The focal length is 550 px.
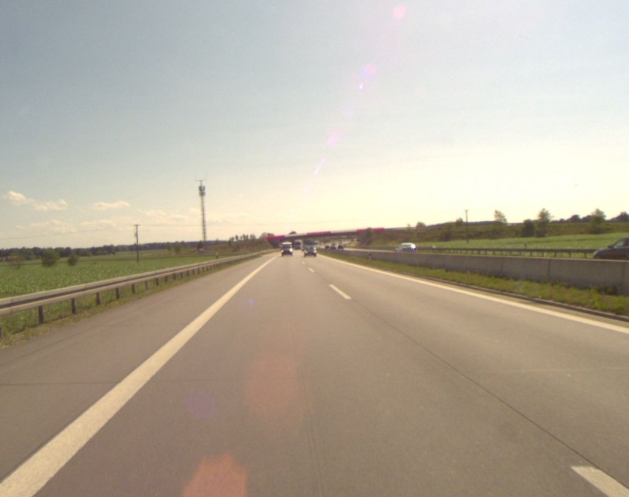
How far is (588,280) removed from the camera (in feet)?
48.2

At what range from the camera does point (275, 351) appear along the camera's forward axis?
28.2 feet

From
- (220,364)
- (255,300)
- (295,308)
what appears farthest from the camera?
(255,300)

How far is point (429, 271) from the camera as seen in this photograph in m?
27.4

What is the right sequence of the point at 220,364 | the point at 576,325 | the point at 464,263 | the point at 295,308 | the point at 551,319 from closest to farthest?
the point at 220,364 → the point at 576,325 → the point at 551,319 → the point at 295,308 → the point at 464,263

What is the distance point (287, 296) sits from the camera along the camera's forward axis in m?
18.0

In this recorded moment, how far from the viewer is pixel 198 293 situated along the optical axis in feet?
66.5

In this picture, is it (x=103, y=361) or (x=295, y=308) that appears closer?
(x=103, y=361)

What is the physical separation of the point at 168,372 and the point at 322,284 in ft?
52.4

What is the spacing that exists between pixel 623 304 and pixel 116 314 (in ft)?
39.2

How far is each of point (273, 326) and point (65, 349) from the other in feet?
13.7

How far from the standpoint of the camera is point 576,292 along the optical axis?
14596mm

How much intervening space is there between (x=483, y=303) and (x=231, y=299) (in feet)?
25.4

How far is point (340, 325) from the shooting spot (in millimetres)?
11224

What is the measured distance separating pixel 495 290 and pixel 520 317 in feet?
18.0

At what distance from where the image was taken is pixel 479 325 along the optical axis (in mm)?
11091

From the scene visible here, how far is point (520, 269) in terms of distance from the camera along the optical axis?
742 inches

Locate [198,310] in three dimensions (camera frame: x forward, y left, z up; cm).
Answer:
(1463, 321, -168)

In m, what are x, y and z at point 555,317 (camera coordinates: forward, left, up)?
(11.94, -5.01, -1.45)

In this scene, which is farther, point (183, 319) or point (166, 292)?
point (166, 292)

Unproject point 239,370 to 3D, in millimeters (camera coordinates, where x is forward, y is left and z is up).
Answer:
(7417, 1069, -1669)

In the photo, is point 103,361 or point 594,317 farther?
point 594,317

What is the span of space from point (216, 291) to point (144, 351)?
1186 cm
